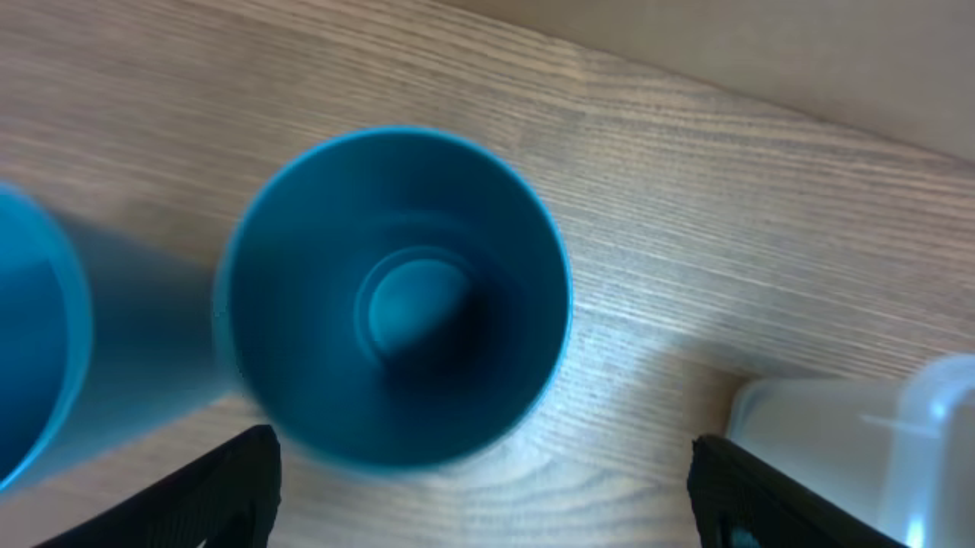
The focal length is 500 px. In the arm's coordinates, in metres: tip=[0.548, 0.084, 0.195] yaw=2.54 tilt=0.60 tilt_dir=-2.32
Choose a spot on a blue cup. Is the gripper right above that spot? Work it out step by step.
Blue cup: at (393, 291)
Spot straight below the gripper: (473, 424)
Error right in the image: about -0.033 m
Error up in the image: about 0.046 m
Image right, in the arm's axes = (cos(yaw), sin(yaw)) = (cos(2.54), sin(2.54)) = (-0.824, 0.566)
Image up, in the arm's axes = (-sin(yaw), cos(yaw)) = (-0.566, -0.824)
Move = error right * image right + error up * image up = -0.033 * (-0.824, 0.566) + 0.046 * (-0.566, -0.824) = (0.001, -0.057) m
Target = tip + move = (0.548, 0.084) + (0.001, -0.057) = (0.549, 0.027) m
Distance to move = sqrt(0.001^2 + (-0.057)^2) = 0.057 m
Lined up (within 0.02 m)? 0.057 >= 0.02, so no
